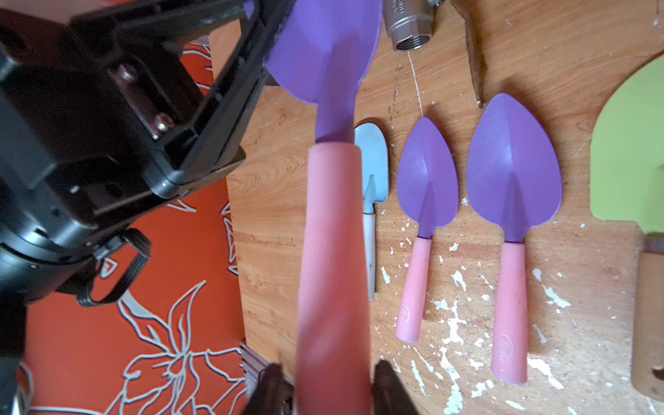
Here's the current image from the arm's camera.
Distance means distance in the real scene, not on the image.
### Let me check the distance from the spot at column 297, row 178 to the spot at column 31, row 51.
It comes to 0.413 meters.

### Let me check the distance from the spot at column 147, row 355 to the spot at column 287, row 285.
It comes to 0.373 meters.

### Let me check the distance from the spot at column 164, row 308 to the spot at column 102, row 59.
It comes to 0.702 meters.

